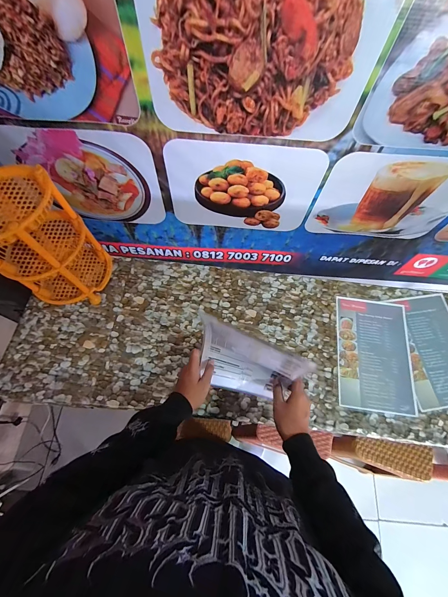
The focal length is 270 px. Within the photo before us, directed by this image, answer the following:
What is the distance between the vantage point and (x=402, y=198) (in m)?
1.04

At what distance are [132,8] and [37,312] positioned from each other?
79.5 centimetres

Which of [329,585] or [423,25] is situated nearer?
[329,585]

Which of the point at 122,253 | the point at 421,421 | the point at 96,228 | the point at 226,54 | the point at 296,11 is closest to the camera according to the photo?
the point at 296,11

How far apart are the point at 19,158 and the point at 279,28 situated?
0.91m

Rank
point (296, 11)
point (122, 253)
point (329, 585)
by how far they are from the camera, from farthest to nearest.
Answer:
point (122, 253) → point (296, 11) → point (329, 585)

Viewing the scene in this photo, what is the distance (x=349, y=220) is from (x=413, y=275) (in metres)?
0.67

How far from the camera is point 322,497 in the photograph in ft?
1.44

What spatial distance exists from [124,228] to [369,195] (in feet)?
3.49

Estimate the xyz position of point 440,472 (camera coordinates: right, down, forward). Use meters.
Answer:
(0.833, 0.670, 1.019)

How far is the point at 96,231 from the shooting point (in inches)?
52.07

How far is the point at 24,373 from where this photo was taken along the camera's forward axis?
725mm

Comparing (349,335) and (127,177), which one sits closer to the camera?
(349,335)

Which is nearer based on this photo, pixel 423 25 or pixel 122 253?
pixel 423 25

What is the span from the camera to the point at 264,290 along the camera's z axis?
0.85 m

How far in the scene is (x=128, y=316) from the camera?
2.640 feet

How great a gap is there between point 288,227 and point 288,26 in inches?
27.52

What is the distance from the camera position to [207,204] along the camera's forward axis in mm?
1129

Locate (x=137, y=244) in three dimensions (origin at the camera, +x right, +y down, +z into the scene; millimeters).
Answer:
(-458, -284, 1418)

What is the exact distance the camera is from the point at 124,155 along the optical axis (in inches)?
37.99

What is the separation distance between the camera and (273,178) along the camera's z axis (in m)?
0.98

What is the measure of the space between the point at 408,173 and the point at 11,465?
2.00m

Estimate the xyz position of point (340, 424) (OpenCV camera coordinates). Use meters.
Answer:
(0.312, 0.337, 0.712)
